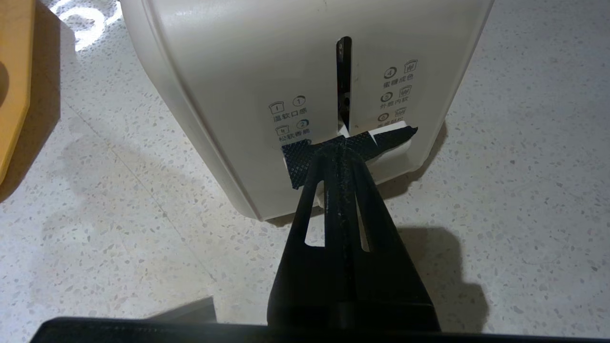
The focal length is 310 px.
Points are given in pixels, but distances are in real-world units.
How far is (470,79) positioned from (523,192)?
11.1cm

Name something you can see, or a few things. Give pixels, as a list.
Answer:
- black-taped lever (354,145)

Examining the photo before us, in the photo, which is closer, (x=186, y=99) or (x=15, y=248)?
(x=186, y=99)

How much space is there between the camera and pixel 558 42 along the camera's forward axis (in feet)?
0.946

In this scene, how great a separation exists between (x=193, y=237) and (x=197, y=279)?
0.028 meters

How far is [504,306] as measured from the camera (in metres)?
0.192

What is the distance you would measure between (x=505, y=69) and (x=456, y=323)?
226 millimetres

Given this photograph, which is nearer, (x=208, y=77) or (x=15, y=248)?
(x=208, y=77)

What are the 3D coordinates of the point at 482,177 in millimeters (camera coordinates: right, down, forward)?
(134, 3, 234)

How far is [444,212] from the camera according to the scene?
22.3 centimetres

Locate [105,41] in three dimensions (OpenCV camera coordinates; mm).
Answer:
(-201, -132, 307)

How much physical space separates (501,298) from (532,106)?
0.165 m

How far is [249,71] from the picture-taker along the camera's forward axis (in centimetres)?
9.5

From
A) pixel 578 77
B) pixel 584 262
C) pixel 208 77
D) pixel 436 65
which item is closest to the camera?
pixel 208 77

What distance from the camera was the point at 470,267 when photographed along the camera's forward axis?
204 mm

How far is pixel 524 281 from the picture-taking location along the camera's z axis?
19.8cm

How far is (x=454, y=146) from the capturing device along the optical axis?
247mm

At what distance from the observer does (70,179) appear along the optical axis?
239mm
